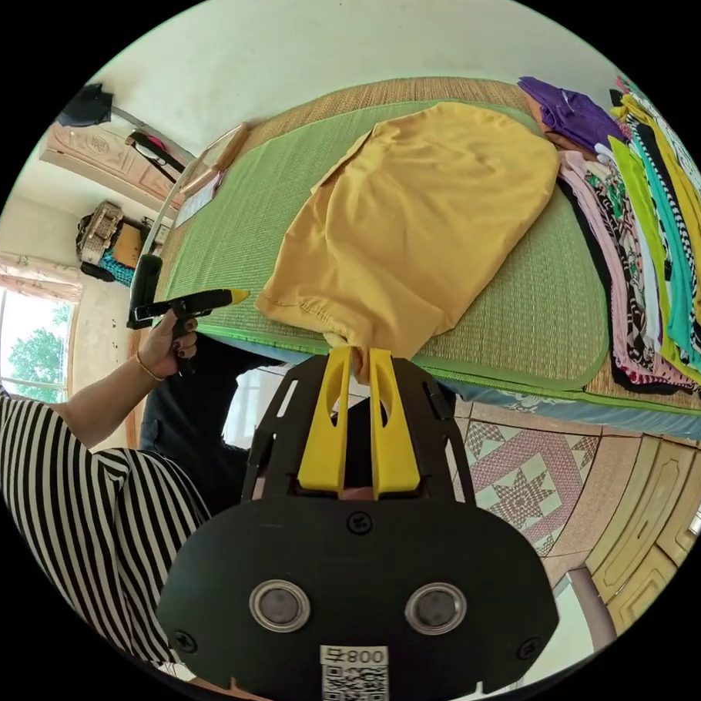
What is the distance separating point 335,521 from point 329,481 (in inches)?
0.61

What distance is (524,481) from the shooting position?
0.546 meters

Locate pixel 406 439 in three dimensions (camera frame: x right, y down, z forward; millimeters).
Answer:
(19, 31, 70)

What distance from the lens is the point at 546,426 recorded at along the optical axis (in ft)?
1.810

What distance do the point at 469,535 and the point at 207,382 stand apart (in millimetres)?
543

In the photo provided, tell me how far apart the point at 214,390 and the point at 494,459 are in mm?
915

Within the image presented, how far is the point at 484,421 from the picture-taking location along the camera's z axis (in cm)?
67.0

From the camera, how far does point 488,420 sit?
2.178ft

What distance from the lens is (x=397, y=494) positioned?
5.7cm

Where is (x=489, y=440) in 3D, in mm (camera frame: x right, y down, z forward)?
(505, 326, 646)

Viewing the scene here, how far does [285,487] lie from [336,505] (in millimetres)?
19

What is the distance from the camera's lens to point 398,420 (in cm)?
7.7

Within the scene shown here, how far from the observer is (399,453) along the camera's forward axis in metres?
0.066

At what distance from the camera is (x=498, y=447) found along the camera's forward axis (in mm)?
625

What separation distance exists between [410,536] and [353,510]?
0.016m

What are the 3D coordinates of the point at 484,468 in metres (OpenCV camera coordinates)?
(0.491, 0.436, 0.632)

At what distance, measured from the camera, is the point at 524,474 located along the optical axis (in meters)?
0.553

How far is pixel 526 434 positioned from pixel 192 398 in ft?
3.357
